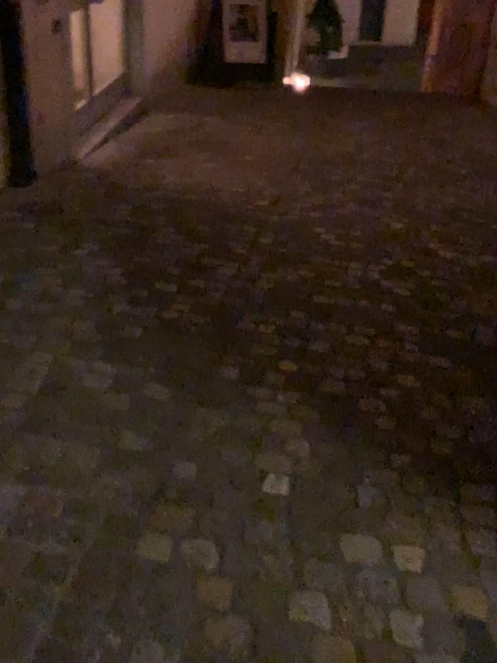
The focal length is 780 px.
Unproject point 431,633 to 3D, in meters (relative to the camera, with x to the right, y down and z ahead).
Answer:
(0.38, 0.63, 1.67)

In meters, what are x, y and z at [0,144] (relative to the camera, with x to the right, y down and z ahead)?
(-1.38, -1.04, 4.25)

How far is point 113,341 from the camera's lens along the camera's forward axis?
2.76m

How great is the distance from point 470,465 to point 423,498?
0.78 feet

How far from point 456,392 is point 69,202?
2.51 m

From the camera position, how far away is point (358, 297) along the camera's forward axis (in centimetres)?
341

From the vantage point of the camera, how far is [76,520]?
1.90 m

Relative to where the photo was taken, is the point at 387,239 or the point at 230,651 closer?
the point at 230,651

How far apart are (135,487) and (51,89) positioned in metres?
3.32

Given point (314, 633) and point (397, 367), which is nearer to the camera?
point (314, 633)

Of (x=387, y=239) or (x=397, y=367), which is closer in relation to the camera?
(x=397, y=367)

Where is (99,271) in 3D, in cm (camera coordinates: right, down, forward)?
(-65, -26, 335)

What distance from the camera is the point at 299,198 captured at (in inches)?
187

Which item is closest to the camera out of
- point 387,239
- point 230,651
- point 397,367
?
point 230,651

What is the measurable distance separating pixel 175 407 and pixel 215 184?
8.91 ft

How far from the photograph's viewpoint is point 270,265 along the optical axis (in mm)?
3673

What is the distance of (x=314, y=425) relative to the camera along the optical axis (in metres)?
2.40

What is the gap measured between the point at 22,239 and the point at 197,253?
828mm

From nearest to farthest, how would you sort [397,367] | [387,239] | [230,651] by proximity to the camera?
[230,651]
[397,367]
[387,239]

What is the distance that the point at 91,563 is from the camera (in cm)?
178

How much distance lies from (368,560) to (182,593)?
44cm

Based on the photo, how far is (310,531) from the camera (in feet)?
6.37

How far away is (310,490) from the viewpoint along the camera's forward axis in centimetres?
209
